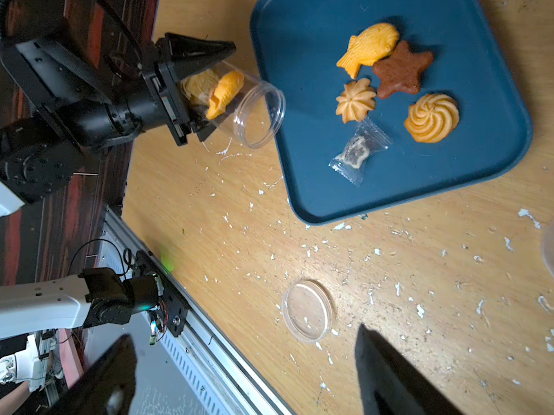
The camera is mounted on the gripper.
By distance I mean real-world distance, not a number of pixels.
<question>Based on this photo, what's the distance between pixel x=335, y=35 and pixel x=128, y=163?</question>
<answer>59.0cm</answer>
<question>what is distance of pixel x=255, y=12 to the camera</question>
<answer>37.6cm</answer>
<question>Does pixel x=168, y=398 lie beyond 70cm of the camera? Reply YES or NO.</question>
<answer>NO</answer>
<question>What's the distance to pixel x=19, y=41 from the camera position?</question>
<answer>20.2cm</answer>
